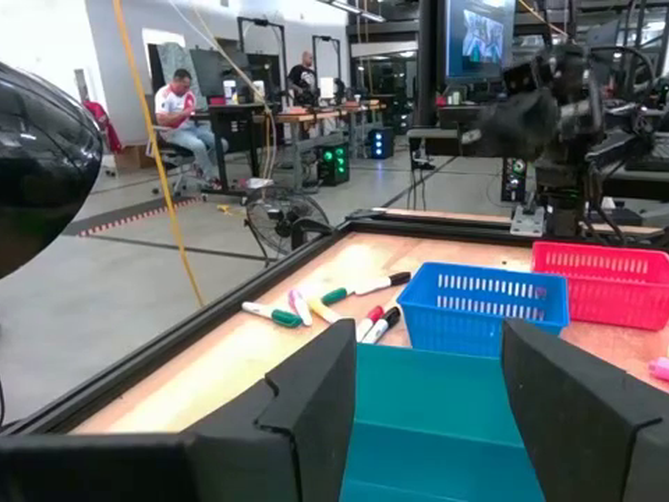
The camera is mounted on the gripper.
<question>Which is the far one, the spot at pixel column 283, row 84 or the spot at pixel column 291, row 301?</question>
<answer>spot at pixel column 283, row 84</answer>
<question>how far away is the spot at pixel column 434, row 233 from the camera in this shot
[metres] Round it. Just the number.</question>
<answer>0.8</answer>
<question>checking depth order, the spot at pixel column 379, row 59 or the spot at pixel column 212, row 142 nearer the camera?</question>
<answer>spot at pixel column 212, row 142</answer>
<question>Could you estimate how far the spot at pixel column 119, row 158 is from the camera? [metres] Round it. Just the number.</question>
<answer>4.6</answer>
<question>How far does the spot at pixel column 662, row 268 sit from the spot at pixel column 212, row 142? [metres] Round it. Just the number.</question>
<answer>3.6</answer>
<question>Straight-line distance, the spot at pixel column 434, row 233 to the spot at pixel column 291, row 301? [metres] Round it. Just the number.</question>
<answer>0.3</answer>
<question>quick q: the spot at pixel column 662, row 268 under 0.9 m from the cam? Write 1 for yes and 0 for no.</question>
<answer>1</answer>
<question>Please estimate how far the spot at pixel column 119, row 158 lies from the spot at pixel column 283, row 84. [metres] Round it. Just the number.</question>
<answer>1.8</answer>
